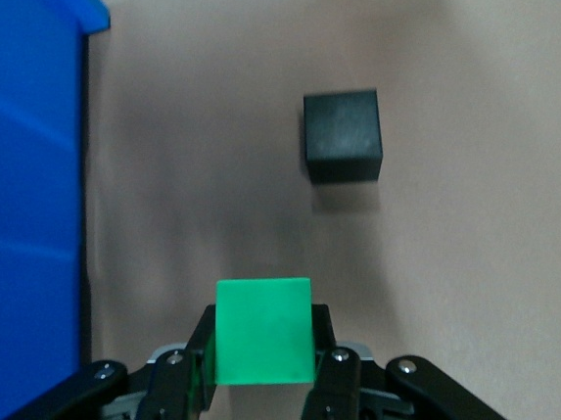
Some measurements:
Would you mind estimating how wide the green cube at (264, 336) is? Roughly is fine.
3 centimetres.
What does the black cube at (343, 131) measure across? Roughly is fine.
3 centimetres.
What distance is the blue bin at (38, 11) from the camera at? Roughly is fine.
21 centimetres.
